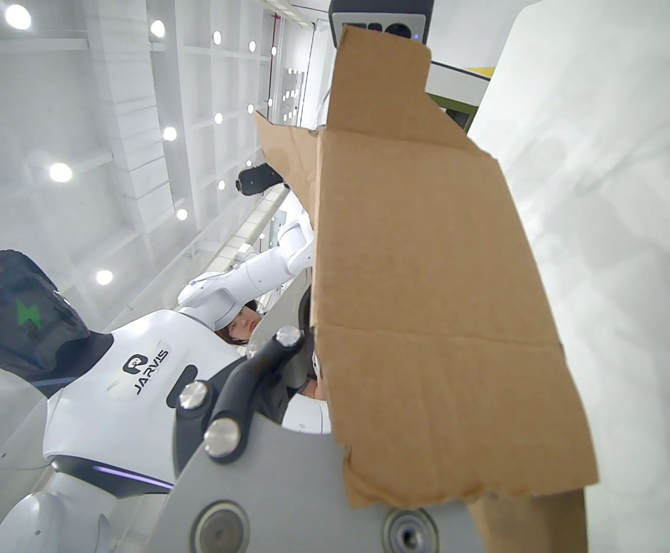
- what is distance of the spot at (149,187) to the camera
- Around 4.52 m
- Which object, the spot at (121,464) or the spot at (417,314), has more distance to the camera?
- The spot at (121,464)
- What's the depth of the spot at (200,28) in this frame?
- Around 4.38 m
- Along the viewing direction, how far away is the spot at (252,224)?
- Around 7.13 m
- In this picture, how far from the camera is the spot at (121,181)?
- Around 4.15 m
